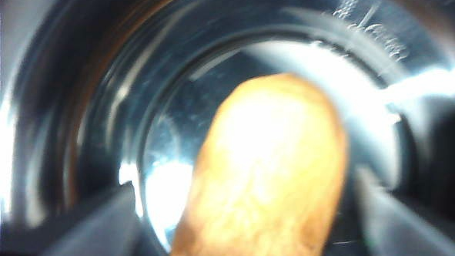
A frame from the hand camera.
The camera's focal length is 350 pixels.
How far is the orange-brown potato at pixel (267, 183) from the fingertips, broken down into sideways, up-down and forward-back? 0.004 meters to the right, then 0.020 meters up, then 0.031 meters back
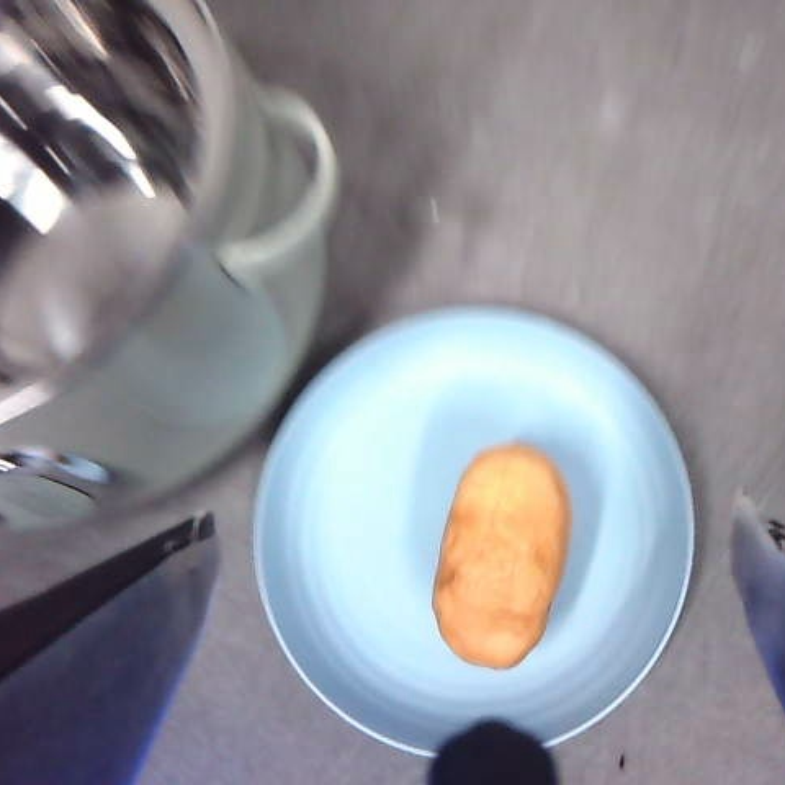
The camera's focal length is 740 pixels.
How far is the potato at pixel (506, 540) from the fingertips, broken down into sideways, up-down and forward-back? 0.011 meters to the right, then 0.092 meters down, then 0.140 meters forward
